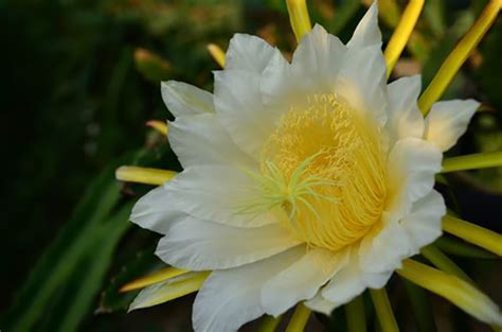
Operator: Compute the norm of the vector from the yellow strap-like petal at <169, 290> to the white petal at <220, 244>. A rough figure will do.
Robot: 46 mm
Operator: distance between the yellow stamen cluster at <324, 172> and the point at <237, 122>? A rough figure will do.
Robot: 67 mm
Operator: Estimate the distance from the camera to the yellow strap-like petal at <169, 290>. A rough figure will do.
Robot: 670 mm
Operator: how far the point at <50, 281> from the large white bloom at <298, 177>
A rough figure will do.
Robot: 360 mm
